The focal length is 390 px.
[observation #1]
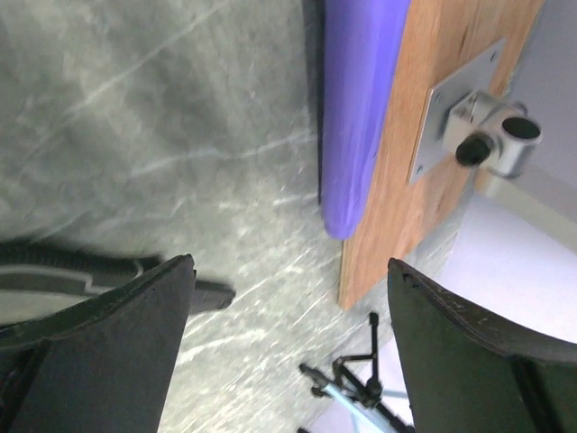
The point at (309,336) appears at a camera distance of forty-six centimetres.
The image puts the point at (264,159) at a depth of twenty-one centimetres.
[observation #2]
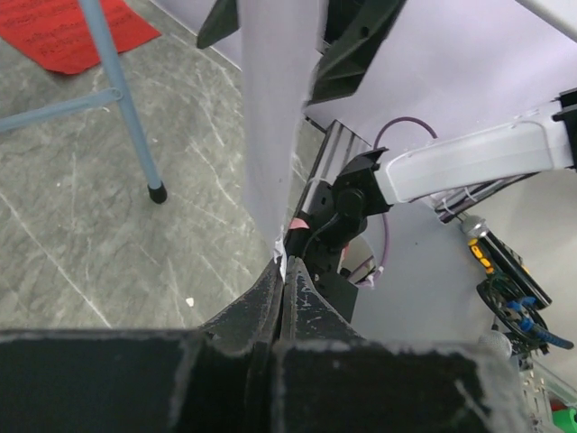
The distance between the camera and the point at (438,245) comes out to seventy-five centimetres.
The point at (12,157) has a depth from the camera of forty centimetres.
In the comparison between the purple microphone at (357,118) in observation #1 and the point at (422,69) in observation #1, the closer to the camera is the purple microphone at (357,118) in observation #1.
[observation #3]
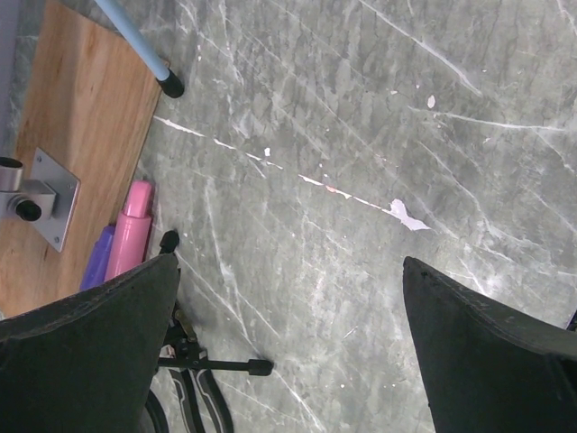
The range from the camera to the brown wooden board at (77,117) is forty-seven centimetres.
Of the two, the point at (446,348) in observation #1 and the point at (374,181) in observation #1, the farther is the point at (374,181) in observation #1.
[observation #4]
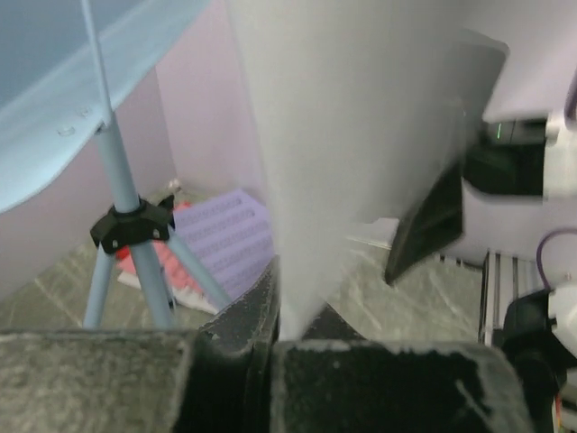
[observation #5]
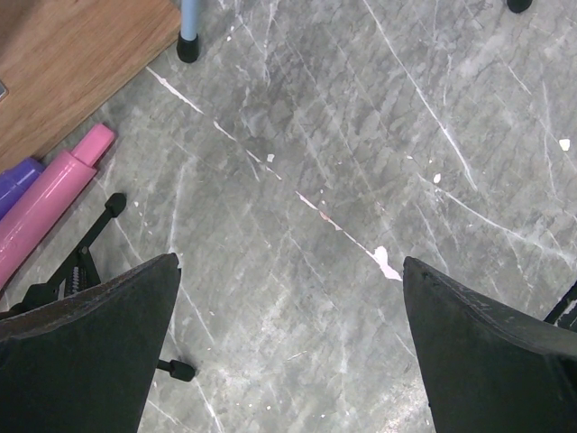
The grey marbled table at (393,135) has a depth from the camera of thirty-three centimetres.
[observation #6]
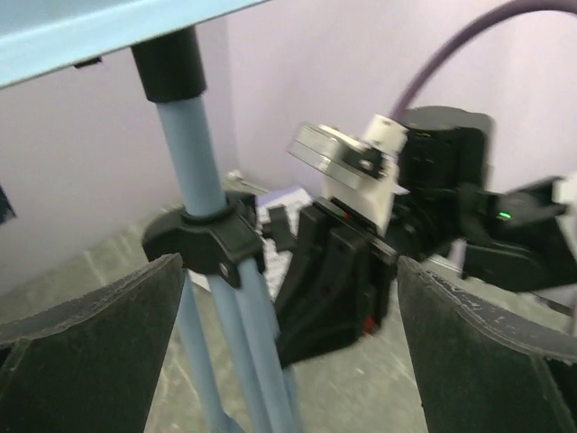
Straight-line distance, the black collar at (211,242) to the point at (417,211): eighteen centimetres.
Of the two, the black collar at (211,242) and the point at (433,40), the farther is the point at (433,40).
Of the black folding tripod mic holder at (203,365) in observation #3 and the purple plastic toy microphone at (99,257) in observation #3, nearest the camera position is the black folding tripod mic holder.
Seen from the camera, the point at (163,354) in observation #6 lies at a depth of thirteen centimetres.
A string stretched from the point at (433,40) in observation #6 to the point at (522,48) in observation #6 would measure twelve centimetres.
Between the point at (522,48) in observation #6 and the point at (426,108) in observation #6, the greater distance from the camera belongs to the point at (522,48) in observation #6.
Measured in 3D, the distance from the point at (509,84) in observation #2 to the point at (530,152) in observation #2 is thirty-five centimetres.
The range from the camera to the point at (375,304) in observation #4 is sixty-two centimetres.
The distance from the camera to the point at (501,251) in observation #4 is seventy-one centimetres.
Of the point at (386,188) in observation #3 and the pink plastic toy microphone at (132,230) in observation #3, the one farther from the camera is the pink plastic toy microphone at (132,230) in observation #3.
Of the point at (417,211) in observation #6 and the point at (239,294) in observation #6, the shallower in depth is the point at (239,294) in observation #6.
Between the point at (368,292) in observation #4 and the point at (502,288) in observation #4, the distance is twenty-three centimetres.
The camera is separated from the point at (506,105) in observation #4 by fifty-seven centimetres.
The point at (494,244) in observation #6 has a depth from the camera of twenty-seven centimetres.
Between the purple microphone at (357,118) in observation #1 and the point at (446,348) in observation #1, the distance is fourteen centimetres.
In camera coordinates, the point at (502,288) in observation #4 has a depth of sixty-four centimetres.
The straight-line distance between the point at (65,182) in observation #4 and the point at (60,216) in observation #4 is six centimetres.
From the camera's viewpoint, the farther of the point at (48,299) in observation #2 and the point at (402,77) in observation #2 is the point at (402,77) in observation #2.
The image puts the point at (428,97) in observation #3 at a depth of twenty-seven centimetres.
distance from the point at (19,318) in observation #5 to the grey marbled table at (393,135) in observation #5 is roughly thirty centimetres
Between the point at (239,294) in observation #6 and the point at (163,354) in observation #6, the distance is six centimetres.
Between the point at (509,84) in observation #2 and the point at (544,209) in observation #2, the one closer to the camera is the point at (509,84) in observation #2.
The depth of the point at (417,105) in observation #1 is twenty-seven centimetres.
